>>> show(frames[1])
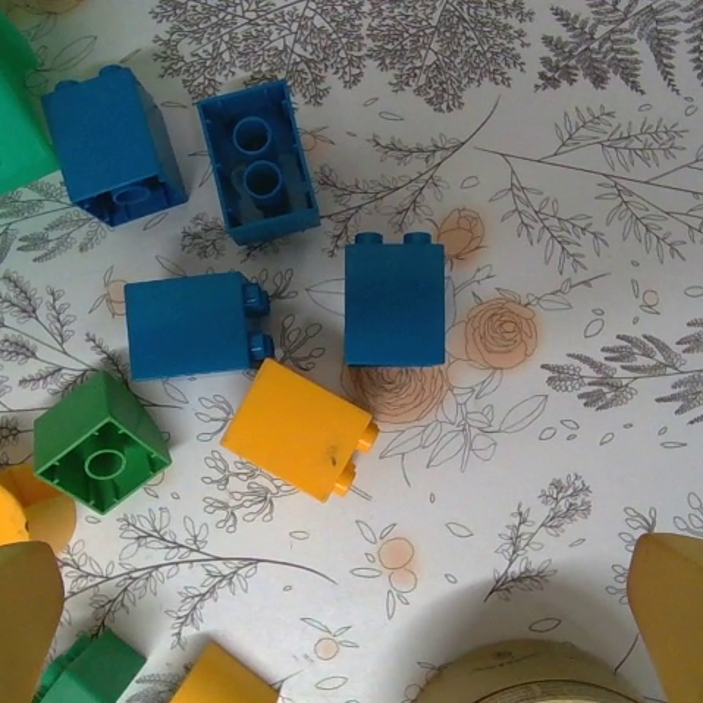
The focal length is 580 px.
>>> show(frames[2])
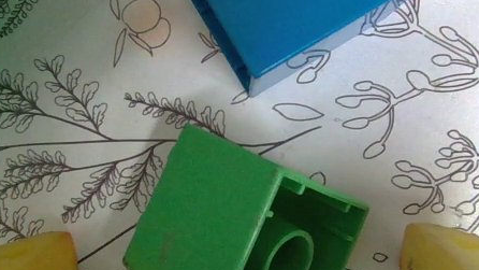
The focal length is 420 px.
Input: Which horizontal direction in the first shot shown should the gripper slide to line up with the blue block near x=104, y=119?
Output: left
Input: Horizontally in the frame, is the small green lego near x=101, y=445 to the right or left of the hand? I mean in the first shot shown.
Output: left
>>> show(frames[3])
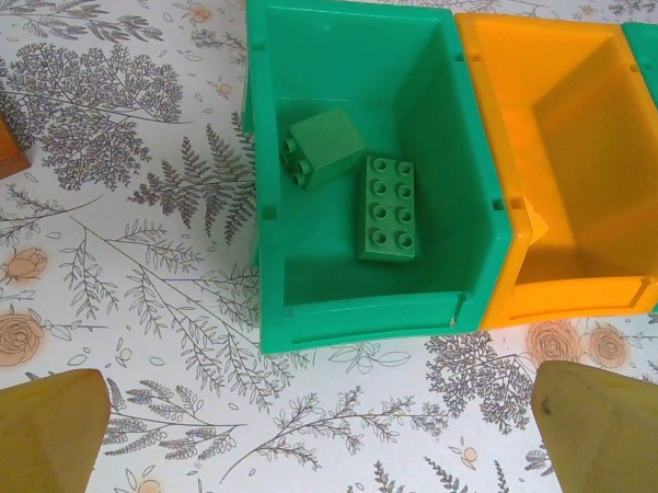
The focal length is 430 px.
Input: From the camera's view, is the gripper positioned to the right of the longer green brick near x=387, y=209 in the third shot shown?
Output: nope
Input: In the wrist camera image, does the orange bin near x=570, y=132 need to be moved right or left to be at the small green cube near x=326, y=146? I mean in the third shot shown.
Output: left
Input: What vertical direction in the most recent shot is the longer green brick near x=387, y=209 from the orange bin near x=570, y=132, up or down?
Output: down
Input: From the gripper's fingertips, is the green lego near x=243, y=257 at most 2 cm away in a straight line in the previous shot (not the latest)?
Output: nope
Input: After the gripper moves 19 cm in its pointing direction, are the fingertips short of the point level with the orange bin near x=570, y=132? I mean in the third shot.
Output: yep
